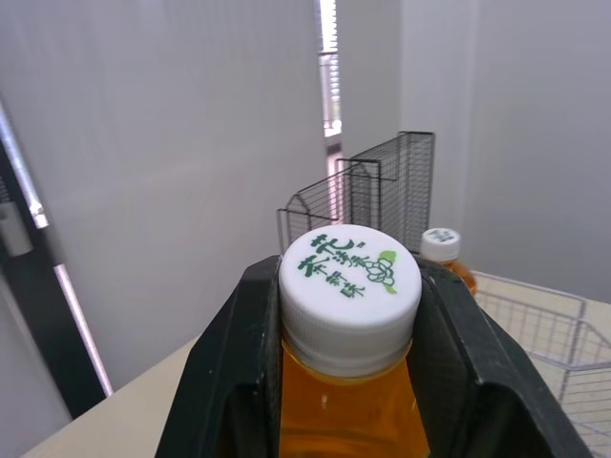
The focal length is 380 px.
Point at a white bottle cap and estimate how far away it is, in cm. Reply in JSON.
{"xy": [350, 281], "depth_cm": 7.9}
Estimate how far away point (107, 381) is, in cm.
74.5
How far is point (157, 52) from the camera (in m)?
0.697
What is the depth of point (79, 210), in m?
0.655
